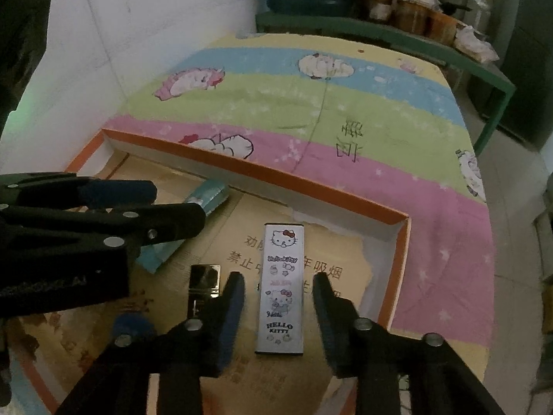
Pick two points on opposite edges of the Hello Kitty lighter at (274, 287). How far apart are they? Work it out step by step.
Actual size ≈ 2.3 cm
Edge pixels: (260, 287), (302, 289)
Apparent size = sqrt((302 - 260)^2 + (289 - 287)^2) = 42 px
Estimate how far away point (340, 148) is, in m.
0.202
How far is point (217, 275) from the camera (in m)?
0.122
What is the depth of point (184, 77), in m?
0.316
